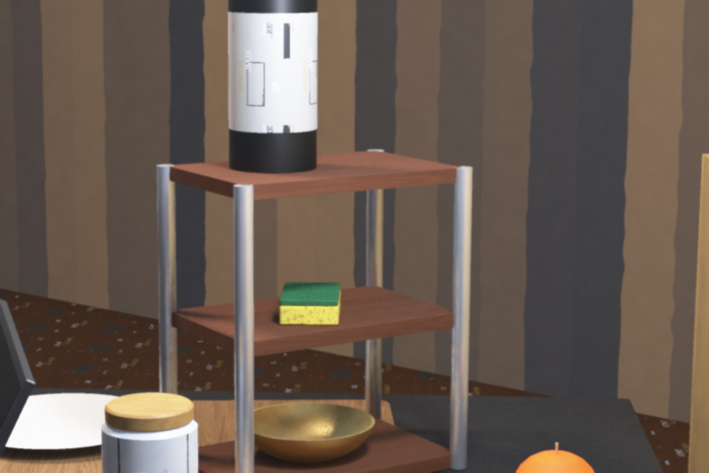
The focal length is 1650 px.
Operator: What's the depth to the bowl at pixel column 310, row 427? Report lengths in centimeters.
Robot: 177 centimetres.
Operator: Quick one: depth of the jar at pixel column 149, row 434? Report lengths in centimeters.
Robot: 142 centimetres.
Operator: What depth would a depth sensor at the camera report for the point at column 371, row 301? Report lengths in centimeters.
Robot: 175 centimetres.
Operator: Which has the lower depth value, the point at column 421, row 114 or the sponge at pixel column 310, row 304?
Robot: The sponge at pixel column 310, row 304.
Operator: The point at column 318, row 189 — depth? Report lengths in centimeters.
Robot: 158 centimetres.
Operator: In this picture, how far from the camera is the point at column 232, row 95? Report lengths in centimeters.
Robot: 163 centimetres.
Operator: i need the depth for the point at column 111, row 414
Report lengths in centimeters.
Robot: 143 centimetres.
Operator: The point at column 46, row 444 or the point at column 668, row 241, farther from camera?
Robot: The point at column 668, row 241.
